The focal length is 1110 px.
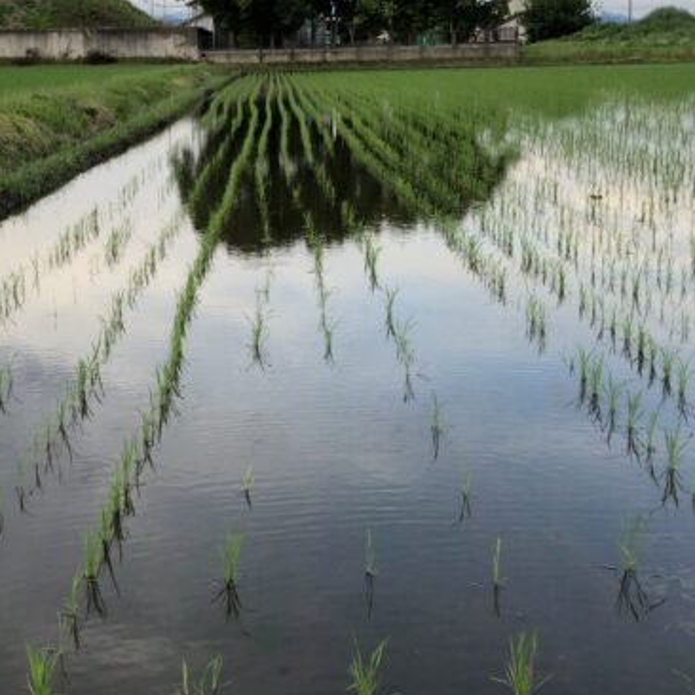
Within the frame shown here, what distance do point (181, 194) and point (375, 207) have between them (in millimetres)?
2516

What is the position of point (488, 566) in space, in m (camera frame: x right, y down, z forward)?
(0.45, 0.70, 3.63)

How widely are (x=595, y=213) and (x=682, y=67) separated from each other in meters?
32.1

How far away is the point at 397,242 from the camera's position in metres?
9.32

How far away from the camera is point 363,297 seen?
7398 millimetres

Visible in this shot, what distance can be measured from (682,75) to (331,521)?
32.7 metres

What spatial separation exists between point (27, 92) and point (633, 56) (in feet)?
110

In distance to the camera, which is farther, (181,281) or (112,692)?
(181,281)

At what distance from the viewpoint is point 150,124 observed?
20975mm

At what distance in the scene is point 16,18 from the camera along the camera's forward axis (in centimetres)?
5120

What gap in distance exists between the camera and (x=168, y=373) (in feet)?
18.5

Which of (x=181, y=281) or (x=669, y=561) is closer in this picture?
(x=669, y=561)

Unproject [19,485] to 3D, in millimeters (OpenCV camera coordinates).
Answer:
(-1275, 535, 4286)

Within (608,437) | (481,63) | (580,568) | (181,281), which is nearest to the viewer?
(580,568)

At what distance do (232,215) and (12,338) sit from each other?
4674 mm

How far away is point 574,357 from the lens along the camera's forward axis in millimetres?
5909

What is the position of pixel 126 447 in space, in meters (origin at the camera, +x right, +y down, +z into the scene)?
(-0.90, 0.40, 4.49)

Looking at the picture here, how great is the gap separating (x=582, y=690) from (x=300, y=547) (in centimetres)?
114

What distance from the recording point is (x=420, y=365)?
585 cm

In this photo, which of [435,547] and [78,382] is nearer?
[435,547]

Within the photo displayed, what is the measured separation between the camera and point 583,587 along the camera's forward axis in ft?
11.5

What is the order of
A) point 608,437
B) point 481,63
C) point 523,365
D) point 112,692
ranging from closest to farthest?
point 112,692, point 608,437, point 523,365, point 481,63

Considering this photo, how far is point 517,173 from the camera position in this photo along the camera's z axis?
13.0m
